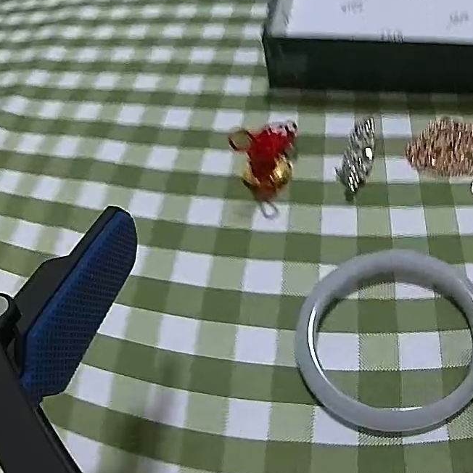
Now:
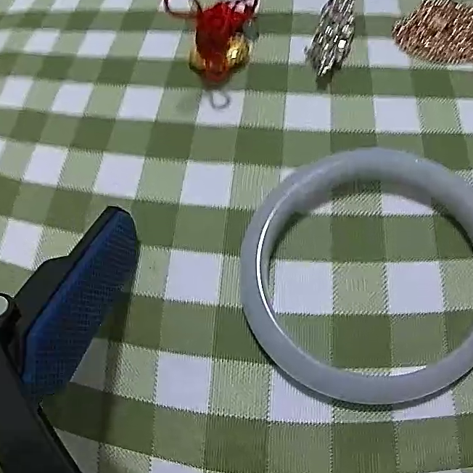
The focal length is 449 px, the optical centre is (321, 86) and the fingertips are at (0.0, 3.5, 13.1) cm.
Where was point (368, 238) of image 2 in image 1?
[385, 315]
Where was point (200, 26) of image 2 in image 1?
[253, 152]
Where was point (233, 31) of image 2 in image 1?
[278, 154]
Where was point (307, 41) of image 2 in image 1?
[337, 162]
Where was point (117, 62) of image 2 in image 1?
[181, 175]
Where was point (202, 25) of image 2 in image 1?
[254, 151]
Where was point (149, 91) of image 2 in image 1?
[211, 202]
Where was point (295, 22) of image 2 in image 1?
[327, 144]
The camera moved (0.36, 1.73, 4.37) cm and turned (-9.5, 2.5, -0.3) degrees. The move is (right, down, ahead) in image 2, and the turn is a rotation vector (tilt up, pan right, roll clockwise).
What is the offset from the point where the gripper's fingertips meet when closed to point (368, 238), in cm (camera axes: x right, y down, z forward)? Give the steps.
Match in image 1: (385, 315)
Lens distortion: too large to triangulate
Depth by eye ≈ 11.7 cm
Right of the camera ≈ 1.3 cm
Down from the camera ≈ 4.1 cm
From the fingertips = (right, down, depth) - fingertips = (1.3, 4.1, 11.7) - (0.0, 3.5, 13.1) = (1.3, 0.6, -1.4) cm
Between the fingers? yes
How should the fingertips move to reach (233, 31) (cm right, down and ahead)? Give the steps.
Match in image 1: (278, 154)
Lens distortion: small
With the camera's turn undone = (278, 154) rotated by (9.5, -2.5, 0.3) degrees = (259, 79)
Shift in y = 79 - 31 = 48 px
Pixels from centre = 79 - 86 = -7 px
Depth = (focal length * move down - pixels from centre * move ahead) / shift = (449 * 1.73 - (-7) * 4.37) / 48 = (776.77 - (-30.59)) / 48 = 807.36 / 48 = 16.8 cm
Right of the camera = (x - centre x) * depth / focal length = (233 - 321) * 16.8 / 449 = -3.3 cm
Down from the camera = (y - centre y) * depth / focal length = (31 - 86) * 16.8 / 449 = -2.1 cm
From the fingertips = (right, down, depth) - fingertips = (-3.3, -2.1, 16.8) - (0.0, 3.5, 13.1) = (-3.3, -5.6, 3.7) cm
Between the fingers? no
